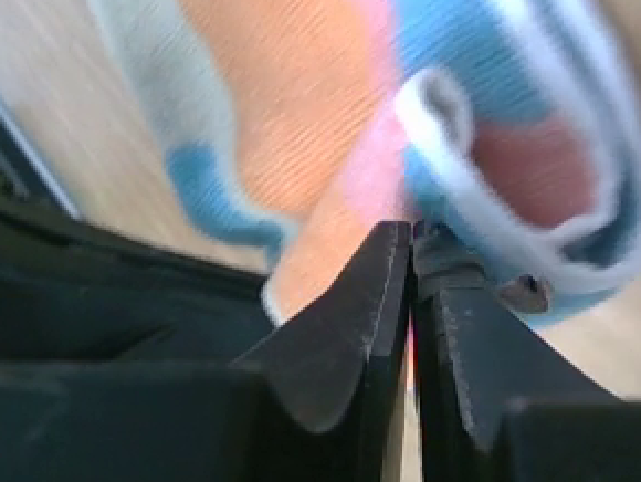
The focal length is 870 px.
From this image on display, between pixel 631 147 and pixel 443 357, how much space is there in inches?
2.46

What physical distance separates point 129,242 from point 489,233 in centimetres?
12.3

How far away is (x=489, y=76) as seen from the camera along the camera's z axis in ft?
0.487

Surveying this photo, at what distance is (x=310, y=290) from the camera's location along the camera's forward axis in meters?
0.202

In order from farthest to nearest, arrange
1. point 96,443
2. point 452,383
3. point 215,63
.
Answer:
point 215,63 > point 452,383 > point 96,443

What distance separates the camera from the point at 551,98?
14.1 cm

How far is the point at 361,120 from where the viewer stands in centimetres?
18.2

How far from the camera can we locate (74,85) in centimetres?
38.4

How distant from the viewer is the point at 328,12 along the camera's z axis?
178 mm

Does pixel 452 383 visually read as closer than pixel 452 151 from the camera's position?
Yes

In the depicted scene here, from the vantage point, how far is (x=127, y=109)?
33.8 centimetres

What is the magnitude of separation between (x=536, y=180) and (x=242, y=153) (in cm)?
9.5

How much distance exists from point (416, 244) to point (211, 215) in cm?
10.9

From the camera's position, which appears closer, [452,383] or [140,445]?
[140,445]

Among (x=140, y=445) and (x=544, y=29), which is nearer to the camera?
(x=140, y=445)

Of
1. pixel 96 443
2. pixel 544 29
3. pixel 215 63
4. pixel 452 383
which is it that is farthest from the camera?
pixel 215 63

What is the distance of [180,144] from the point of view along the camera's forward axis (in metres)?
0.241

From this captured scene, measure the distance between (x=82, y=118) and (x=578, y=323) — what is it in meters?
0.281

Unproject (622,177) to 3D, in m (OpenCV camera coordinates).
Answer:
(0.050, -0.010, 0.139)

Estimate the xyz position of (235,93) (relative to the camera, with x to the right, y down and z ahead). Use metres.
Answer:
(-0.021, -0.037, 0.219)

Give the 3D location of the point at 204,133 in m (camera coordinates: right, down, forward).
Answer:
(-0.031, -0.029, 0.235)

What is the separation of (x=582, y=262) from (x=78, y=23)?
0.260 m

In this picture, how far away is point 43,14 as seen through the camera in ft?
1.243
